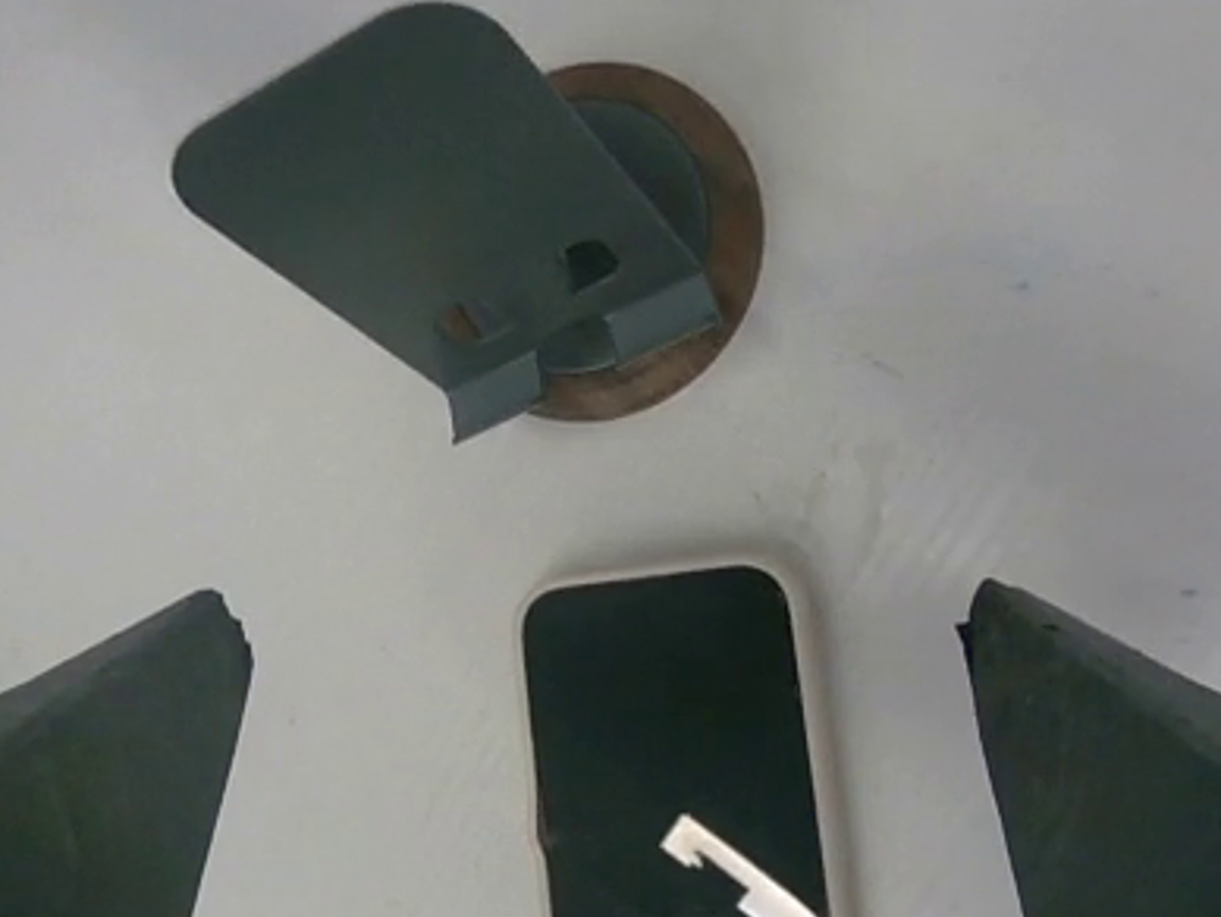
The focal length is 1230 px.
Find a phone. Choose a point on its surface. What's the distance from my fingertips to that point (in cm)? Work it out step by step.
Where the fingertips would meet: pixel (607, 620), depth ≈ 14.9 cm
Phone: pixel (673, 739), depth ≈ 29.5 cm
Ahead = object depth − fingertip depth = 29.5 − 14.9 = 14.6 cm
Right of the fingertips ≈ 1.4 cm
Down from the fingertips ≈ 4.6 cm
Total distance = √(ahead² + right² + down²) = √(14.6² + 1.4² + 4.6²) = 15.4 cm
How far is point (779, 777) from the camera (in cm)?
28.5
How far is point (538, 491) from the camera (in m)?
0.32
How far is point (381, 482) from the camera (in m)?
0.34
